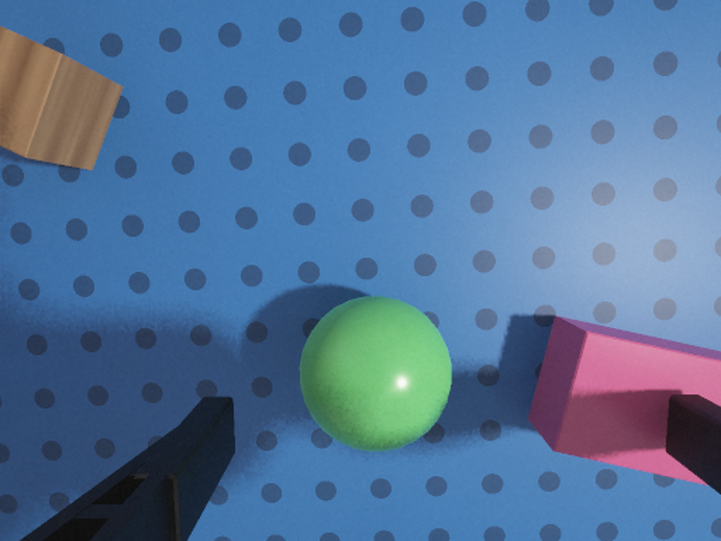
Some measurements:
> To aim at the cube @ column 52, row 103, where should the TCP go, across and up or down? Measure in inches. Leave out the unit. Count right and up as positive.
[-4, +3]
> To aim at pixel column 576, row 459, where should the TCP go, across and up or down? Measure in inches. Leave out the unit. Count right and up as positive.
[+2, -1]
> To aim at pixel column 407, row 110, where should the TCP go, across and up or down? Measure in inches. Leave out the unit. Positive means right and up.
[+0, +3]
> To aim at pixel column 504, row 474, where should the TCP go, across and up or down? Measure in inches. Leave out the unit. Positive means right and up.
[+1, -1]
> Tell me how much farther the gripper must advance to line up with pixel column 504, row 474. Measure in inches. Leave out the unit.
1
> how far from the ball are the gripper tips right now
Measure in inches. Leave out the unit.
1
